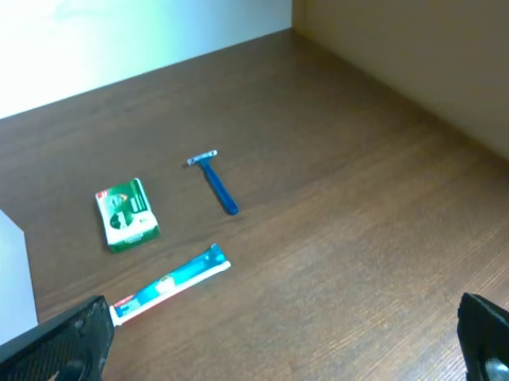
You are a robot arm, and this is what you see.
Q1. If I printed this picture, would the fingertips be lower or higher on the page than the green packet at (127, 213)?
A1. In the picture, the fingertips appear lower than the green packet at (127, 213).

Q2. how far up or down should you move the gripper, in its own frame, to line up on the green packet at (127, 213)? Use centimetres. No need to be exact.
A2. The gripper should go 12 centimetres down.

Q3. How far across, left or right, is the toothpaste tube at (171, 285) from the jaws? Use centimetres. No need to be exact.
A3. 11 centimetres to the left.

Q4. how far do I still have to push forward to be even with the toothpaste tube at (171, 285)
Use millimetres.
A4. Around 213 millimetres forward.

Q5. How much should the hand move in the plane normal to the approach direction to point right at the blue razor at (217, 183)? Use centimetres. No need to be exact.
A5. You'd move 8 centimetres to the left and 12 centimetres down.

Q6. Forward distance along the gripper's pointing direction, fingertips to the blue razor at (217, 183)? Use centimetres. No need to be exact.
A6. That'd be 36 centimetres.

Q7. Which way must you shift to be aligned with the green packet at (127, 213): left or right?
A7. Left, I think.

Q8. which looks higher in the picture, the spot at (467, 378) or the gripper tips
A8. In the picture, the gripper tips appear higher than the spot at (467, 378).

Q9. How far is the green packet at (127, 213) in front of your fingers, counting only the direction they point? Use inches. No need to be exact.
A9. Approx. 11 inches.

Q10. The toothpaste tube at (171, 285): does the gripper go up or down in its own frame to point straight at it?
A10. Go down.

